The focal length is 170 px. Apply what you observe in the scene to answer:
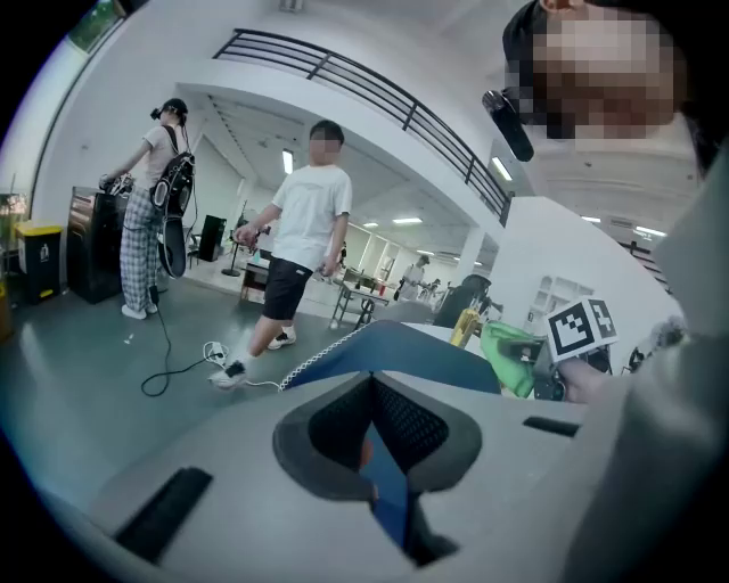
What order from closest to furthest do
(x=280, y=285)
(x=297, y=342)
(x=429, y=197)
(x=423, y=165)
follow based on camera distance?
(x=280, y=285), (x=297, y=342), (x=423, y=165), (x=429, y=197)

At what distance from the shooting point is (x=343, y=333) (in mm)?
1995

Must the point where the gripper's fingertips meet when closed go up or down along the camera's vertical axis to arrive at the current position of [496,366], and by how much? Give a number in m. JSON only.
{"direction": "down", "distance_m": 0.086}

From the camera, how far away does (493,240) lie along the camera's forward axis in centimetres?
313.3

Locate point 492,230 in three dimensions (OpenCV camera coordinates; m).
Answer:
(2.593, -1.174, 2.966)

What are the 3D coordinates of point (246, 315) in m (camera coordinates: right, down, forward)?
(-1.184, 0.281, 1.501)

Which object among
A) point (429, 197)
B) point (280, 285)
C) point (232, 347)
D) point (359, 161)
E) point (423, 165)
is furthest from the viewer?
point (429, 197)

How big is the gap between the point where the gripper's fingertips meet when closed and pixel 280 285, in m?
0.851

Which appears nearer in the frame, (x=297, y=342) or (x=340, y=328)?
(x=297, y=342)

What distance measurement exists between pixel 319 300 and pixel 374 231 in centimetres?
340.2

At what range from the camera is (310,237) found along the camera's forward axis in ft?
3.003

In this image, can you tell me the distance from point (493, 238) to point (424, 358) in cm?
394.3

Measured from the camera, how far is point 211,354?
84.2cm

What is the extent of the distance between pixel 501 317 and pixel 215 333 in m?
4.097

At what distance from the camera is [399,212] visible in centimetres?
441.6

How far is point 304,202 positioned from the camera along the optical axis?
875 mm

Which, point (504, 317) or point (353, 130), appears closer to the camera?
point (353, 130)

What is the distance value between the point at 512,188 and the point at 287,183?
22.443 feet

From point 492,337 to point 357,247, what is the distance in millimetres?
5834

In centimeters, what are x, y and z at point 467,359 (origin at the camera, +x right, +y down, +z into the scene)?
(19.0, 13.4, 28.1)

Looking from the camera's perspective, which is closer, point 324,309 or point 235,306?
point 235,306

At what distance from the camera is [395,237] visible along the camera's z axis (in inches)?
231.74

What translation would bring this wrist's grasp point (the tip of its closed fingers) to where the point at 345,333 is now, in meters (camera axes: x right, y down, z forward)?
(-0.250, 0.491, 1.905)

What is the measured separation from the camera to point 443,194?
2350 millimetres

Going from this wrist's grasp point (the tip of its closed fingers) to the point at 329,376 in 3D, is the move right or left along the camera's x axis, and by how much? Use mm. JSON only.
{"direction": "left", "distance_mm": 73}

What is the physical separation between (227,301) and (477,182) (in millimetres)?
4504

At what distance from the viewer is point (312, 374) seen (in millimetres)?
280
